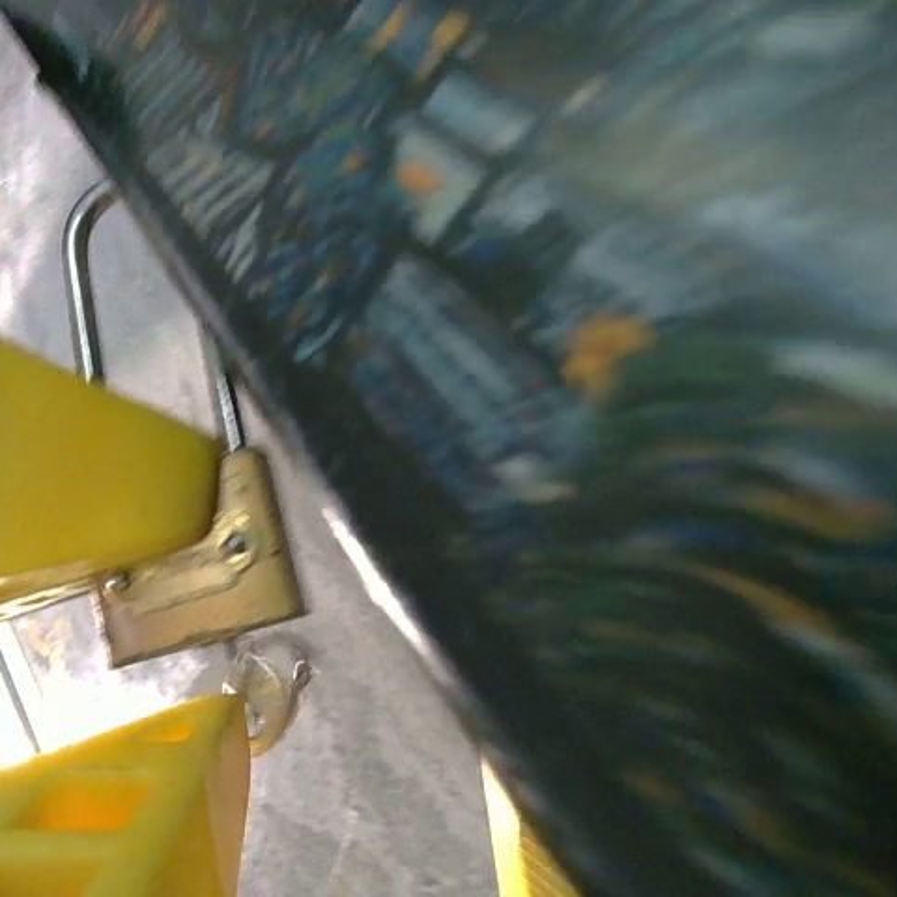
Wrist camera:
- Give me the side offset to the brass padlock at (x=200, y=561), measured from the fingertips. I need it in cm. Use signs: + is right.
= -2.6
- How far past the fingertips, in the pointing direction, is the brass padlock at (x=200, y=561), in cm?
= 2.7
